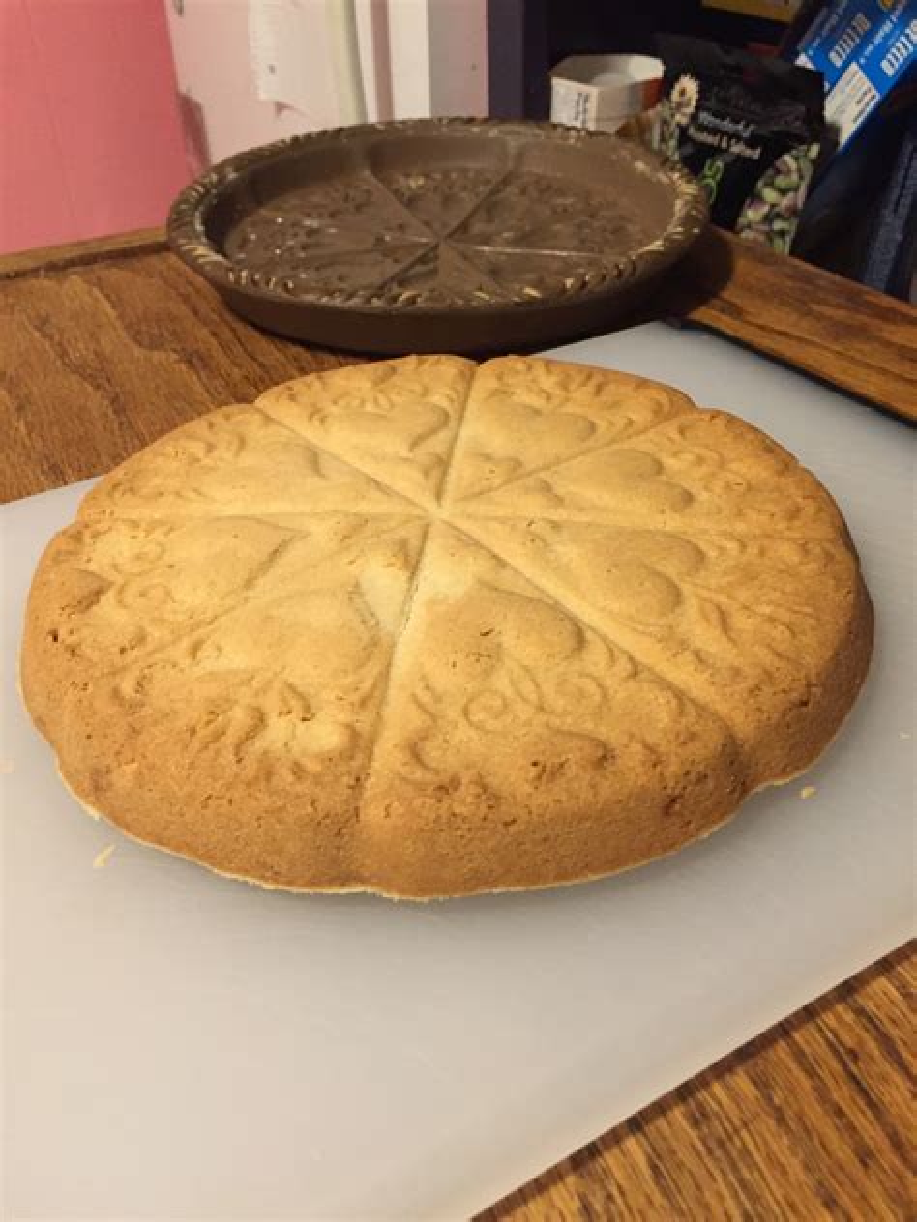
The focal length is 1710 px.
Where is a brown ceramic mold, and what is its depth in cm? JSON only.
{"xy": [436, 234], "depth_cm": 82.8}
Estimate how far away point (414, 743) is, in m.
0.566
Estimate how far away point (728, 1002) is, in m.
0.546
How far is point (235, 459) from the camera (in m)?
0.668
